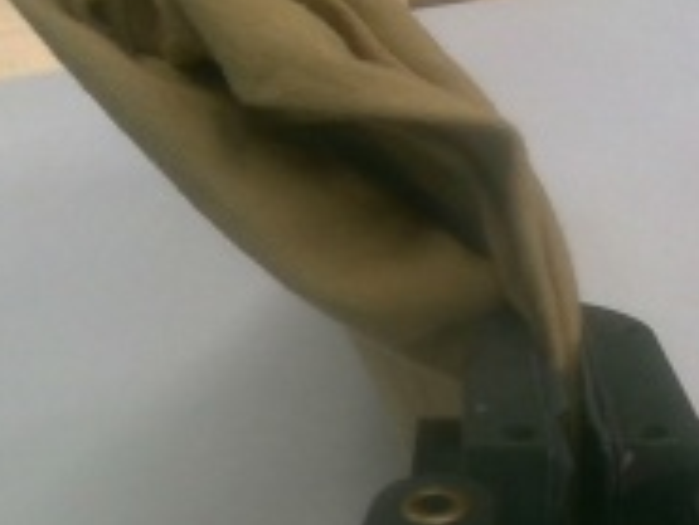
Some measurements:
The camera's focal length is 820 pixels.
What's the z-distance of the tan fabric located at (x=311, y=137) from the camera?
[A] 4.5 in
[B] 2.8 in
A
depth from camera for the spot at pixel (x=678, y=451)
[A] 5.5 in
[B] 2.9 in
B
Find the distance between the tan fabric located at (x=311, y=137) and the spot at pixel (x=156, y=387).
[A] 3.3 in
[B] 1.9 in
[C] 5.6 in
C
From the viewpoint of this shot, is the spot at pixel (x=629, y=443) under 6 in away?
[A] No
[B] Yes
B
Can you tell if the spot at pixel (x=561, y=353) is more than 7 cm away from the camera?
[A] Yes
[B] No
A
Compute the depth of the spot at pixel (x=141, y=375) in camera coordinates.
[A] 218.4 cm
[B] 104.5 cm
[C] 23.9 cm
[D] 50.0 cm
C
